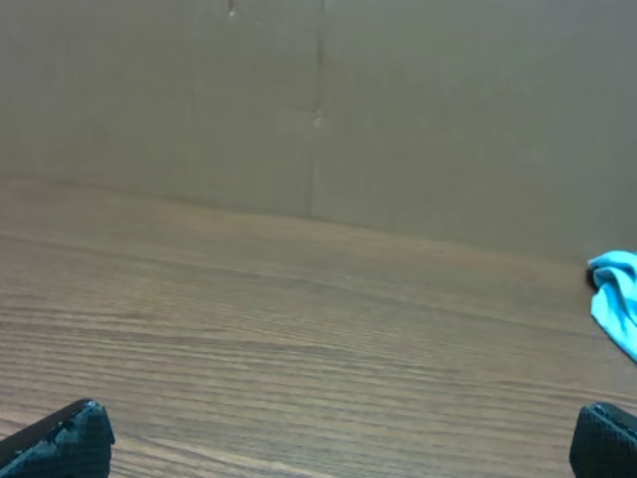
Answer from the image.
The distance from the camera to the surface at (197,444) is 0.314 meters.
Relative to the camera, the surface at (148,437) sits at a depth of 0.317 meters.
The segment joining the surface at (247,180) and the surface at (59,237) has a length of 0.224 meters.
A straight line from the surface at (326,217) to the surface at (353,331) would be 0.237 meters long.
Going straight from the surface at (197,444) to the surface at (148,437) covers 0.032 meters.
Depth-wise, of the surface at (353,331) and the surface at (247,180), the nearer is the surface at (353,331).
